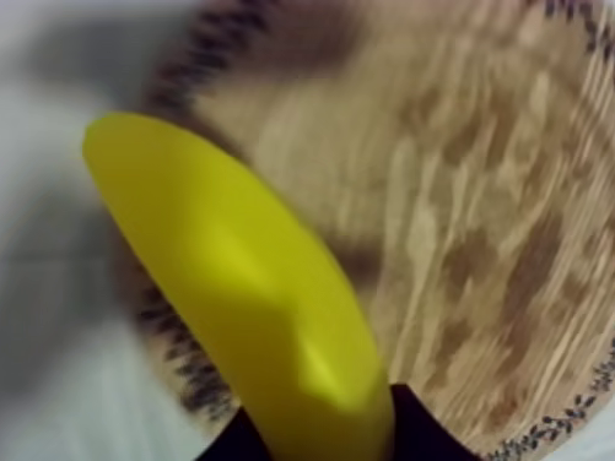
The board near x=496, y=221 — depth?
A) 252 millimeters
B) 127 millimeters
A) 252 millimeters
Using depth, how far is pixel x=340, y=141 from the board near x=496, y=221?
A) 164 millimeters
B) 99 millimeters
B) 99 millimeters
What's the length of the vector from pixel x=544, y=182 to pixel x=386, y=332?
A) 255 millimeters
B) 127 millimeters
C) 180 millimeters
B) 127 millimeters
does pixel x=346, y=108 exceed 170 millimeters in distance from the camera
A) No
B) Yes
B) Yes
What's the z-distance of pixel x=340, y=141 from the camera?
A) 148 millimeters
B) 236 millimeters
B) 236 millimeters
In three-dimensional space, how far apart are pixel x=84, y=240 and pixel x=52, y=242? Report lengths in mm.
22 millimeters
In this photo, does pixel x=84, y=240 lie less than 600 millimeters from the point the shot was taken from?
A) Yes
B) No
A) Yes
How far does pixel x=544, y=182 lie from the point of view of this shot?
A) 246 millimeters
B) 126 millimeters
A) 246 millimeters
